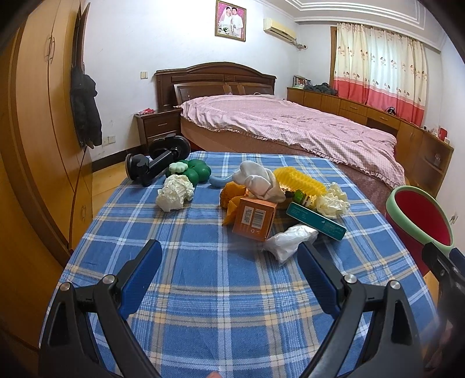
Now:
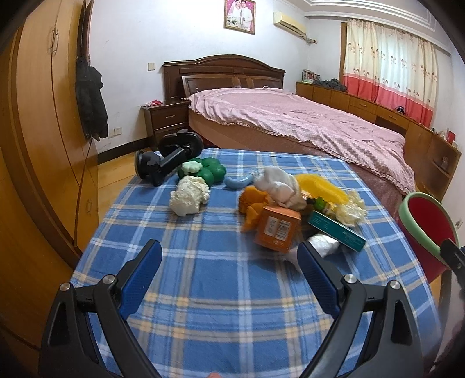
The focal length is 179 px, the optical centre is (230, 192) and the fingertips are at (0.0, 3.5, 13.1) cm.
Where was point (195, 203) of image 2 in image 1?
[179, 198]
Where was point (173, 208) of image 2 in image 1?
[159, 204]
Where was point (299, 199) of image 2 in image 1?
[277, 191]
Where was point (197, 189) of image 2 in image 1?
[181, 186]
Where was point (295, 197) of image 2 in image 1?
[272, 190]
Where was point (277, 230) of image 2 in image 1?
[253, 219]
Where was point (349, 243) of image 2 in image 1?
[328, 232]
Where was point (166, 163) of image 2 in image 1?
[155, 164]
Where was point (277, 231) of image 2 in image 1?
[252, 220]
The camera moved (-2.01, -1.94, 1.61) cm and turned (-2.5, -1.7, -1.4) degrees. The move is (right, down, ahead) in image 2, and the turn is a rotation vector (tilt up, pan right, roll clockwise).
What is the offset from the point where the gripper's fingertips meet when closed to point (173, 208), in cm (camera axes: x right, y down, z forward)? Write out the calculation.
Same point in image 1: (159, 204)
Lens distortion: small
Without the rotation = (159, 204) rotated by (2.5, 1.7, 1.4) degrees = (165, 194)
Parallax in y = 194 - 208 = -14 px
Pixels from centre = 194 - 192 = 2 px
Depth = (focal length * move down - pixels from centre * move ahead) / parallax = (179 * (-1.94) - 2 * 1.61) / (-14) = (-347.26 - 3.22) / (-14) = -350.48 / (-14) = 25.0 cm
Right of the camera ≈ -8.3 cm
Down from the camera ≈ 2.3 cm
Offset = (right, down, depth) - fingertips = (-8.3, 2.3, 25.0) - (0.0, 3.5, 13.1) = (-8.3, -1.2, 11.9) cm
Would closing now pinch that exact spot? no
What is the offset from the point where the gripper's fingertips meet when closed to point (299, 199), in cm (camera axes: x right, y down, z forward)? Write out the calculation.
Same point in image 1: (277, 191)
Lens distortion: too large to triangulate
Depth ≈ 23.5 cm
Right of the camera ≈ 9.6 cm
Down from the camera ≈ 0.9 cm
Offset = (right, down, depth) - fingertips = (9.6, 0.9, 23.5) - (0.0, 3.5, 13.1) = (9.6, -2.6, 10.4) cm
Would closing now pinch that exact spot? no
